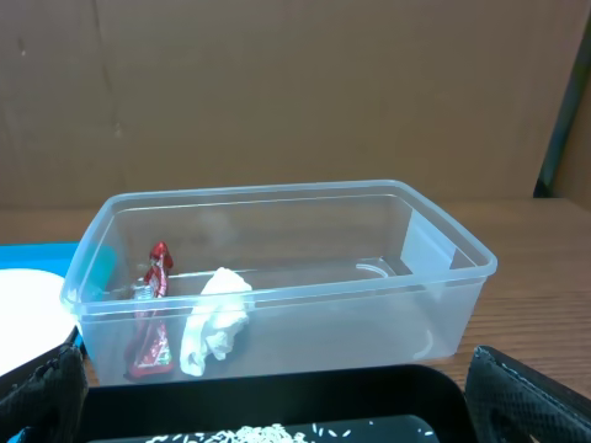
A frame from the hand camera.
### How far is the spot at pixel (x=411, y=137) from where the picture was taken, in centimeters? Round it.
63 centimeters

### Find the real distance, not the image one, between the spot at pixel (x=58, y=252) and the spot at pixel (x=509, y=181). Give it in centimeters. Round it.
69 centimeters

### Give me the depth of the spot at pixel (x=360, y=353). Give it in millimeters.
328 millimeters

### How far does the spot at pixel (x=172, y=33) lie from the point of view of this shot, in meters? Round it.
0.52 meters

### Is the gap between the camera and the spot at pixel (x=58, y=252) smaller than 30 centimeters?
no

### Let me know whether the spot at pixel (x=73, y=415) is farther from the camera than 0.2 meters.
no

